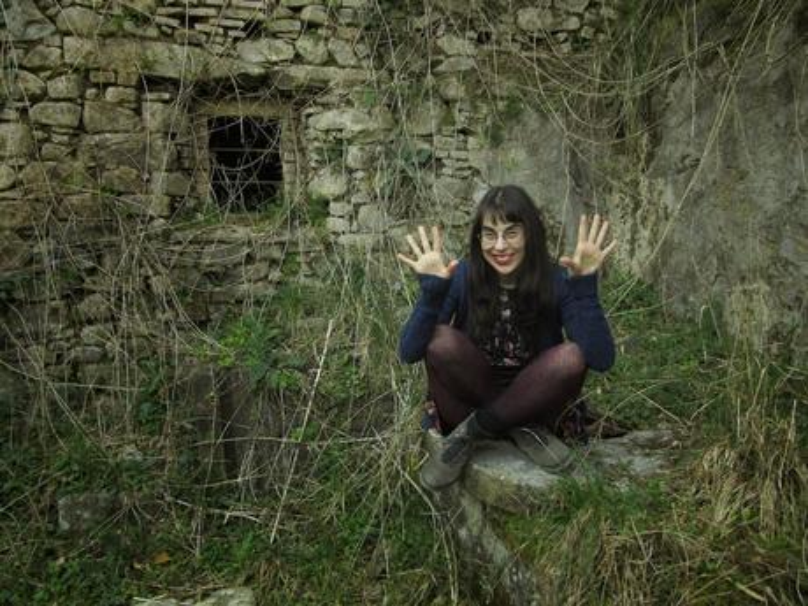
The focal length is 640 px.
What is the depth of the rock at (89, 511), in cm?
286.7
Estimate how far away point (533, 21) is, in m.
4.324
